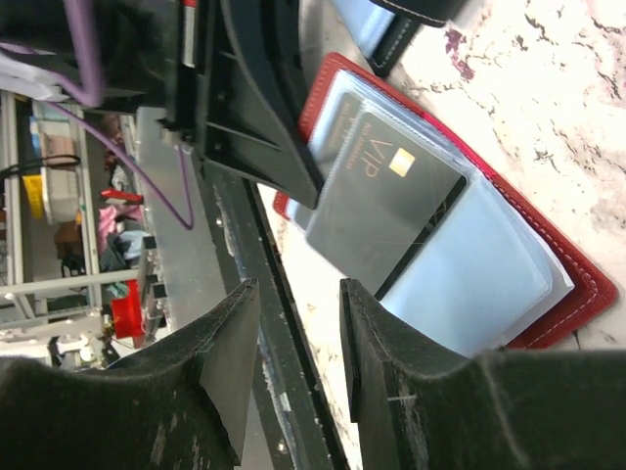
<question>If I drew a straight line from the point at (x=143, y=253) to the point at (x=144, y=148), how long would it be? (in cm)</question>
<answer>23.6 cm.</answer>
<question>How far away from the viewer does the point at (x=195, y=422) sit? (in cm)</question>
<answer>7.2 cm.</answer>
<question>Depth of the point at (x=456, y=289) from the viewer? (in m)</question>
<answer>0.164 m.</answer>
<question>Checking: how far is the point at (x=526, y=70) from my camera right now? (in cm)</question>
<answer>13.4 cm.</answer>
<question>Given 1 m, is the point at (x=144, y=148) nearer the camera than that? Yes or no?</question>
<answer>Yes.</answer>
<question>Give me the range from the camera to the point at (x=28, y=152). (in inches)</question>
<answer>83.4 in.</answer>
